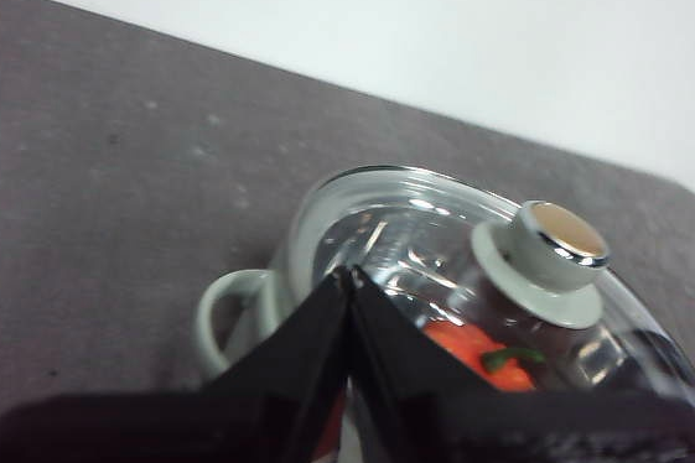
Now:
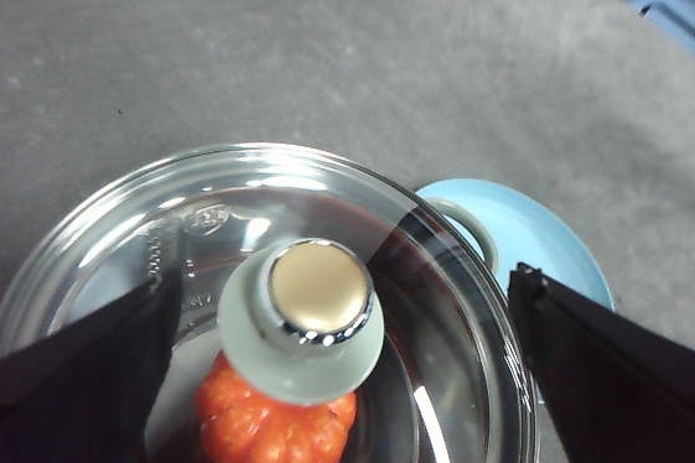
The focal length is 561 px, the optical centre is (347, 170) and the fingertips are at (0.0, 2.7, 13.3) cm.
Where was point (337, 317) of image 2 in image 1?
[583, 249]
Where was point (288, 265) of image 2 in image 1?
[543, 210]
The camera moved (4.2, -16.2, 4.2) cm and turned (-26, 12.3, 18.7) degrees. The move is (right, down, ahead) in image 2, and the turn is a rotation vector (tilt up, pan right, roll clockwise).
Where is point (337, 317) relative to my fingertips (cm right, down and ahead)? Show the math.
Match in image 1: (583, 249)
Lens distortion: small
With the camera's turn undone = (583, 249) rotated by (26, -12.3, -18.7) degrees = (433, -68)
Disparity in y = -68 − 317 = -385 px
Pixels from centre = -68 − 170 = -238 px
Depth = (focal length × move down − pixels from centre × move ahead) ÷ disparity = (561 × (-16.2) − (-238) × 4.2) ÷ (-385) = (-9088.2 − (-999.6)) ÷ (-385) = -8088.6 ÷ (-385) = 21.0 cm
Right of the camera = (x − centre x) × depth ÷ focal length = (337 − 347) × 21.0 ÷ 561 = -0.4 cm
Down from the camera = (y − centre y) × depth ÷ focal length = (317 − 170) × 21.0 ÷ 561 = 5.5 cm
From the fingertips = (right, down, depth) − fingertips = (-0.4, 5.5, 21.0) − (0.0, 2.7, 13.3) = (-0.4, 2.8, 7.7) cm
Would the fingertips close on that exact spot? no
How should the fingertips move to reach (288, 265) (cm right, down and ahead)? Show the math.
Match in image 1: (543, 210)
Lens distortion: small
With the camera's turn undone = (543, 210) rotated by (26, -12.3, -18.7) degrees = (387, -98)
Disparity in y = -98 − 265 = -363 px
Pixels from centre = -98 − 170 = -268 px
Depth = (focal length × move down − pixels from centre × move ahead) ÷ disparity = (561 × (-16.2) − (-268) × 4.2) ÷ (-363) = (-9088.2 − (-1125.6)) ÷ (-363) = -7962.6 ÷ (-363) = 21.9 cm
Right of the camera = (x − centre x) × depth ÷ focal length = (288 − 347) × 21.9 ÷ 561 = -2.3 cm
Down from the camera = (y − centre y) × depth ÷ focal length = (265 − 170) × 21.9 ÷ 561 = 3.7 cm
From the fingertips = (right, down, depth) − fingertips = (-2.3, 3.7, 21.9) − (0.0, 2.7, 13.3) = (-2.3, 1.0, 8.6) cm
Would the fingertips close on that exact spot? no
